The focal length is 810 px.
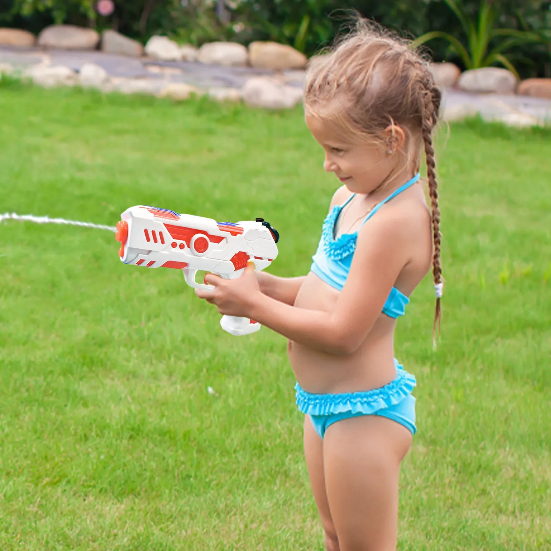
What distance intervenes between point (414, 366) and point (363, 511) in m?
1.89

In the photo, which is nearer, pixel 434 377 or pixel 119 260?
pixel 434 377

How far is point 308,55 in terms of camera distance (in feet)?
34.5

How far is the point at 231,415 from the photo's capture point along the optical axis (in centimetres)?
323

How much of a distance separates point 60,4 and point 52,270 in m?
6.69

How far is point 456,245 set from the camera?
5098 millimetres

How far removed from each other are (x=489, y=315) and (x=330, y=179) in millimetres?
2287

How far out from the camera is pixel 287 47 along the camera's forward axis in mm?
10141

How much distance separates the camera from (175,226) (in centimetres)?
181

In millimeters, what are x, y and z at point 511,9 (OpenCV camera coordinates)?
(3027, -3412, 10359)

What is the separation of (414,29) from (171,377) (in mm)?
7841

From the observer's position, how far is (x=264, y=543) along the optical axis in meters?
2.56

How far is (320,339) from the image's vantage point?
5.93 ft

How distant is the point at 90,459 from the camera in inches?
114

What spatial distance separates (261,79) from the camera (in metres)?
8.45

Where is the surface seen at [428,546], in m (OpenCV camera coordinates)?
(0.49, 0.87, 2.60)

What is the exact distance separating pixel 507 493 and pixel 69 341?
200 centimetres

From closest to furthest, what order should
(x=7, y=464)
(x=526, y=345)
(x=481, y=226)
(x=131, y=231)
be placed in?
(x=131, y=231)
(x=7, y=464)
(x=526, y=345)
(x=481, y=226)

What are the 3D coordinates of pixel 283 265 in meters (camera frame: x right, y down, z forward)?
(0.05, -0.06, 4.60)

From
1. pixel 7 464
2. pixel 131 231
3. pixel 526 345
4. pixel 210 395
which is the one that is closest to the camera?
pixel 131 231

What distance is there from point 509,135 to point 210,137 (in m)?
2.91

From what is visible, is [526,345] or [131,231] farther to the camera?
[526,345]

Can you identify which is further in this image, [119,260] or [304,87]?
[119,260]
